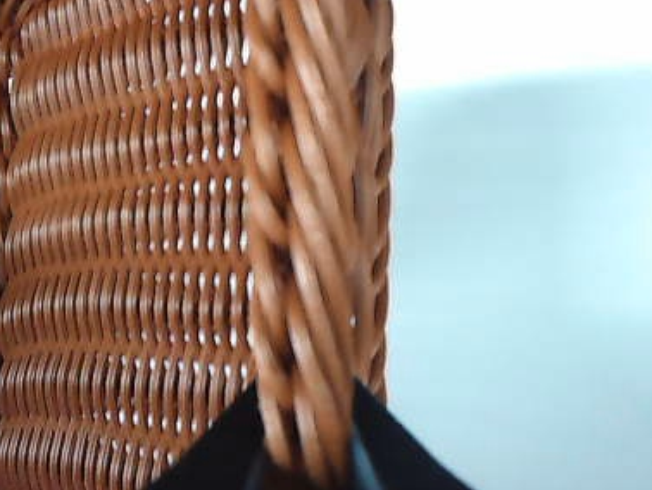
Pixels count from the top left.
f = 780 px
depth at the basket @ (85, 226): 22.7 centimeters
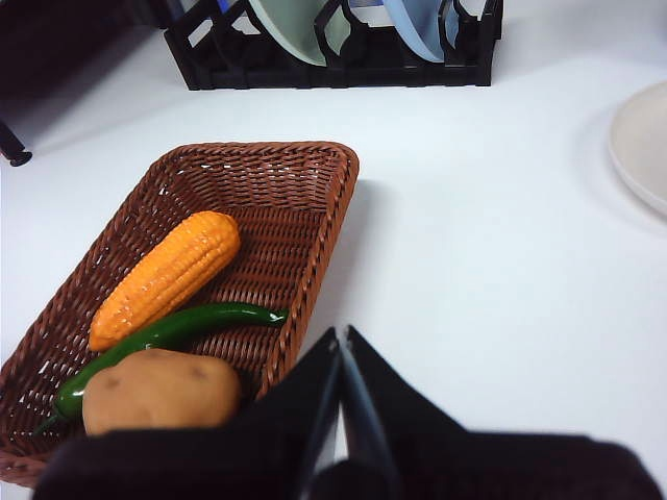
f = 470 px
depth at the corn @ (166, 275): 35.2 centimeters
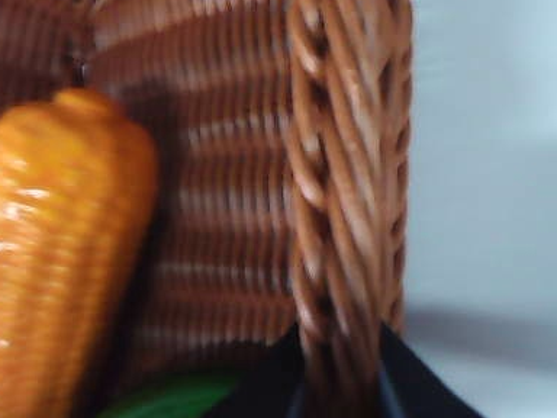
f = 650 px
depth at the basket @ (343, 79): 11.1 centimeters
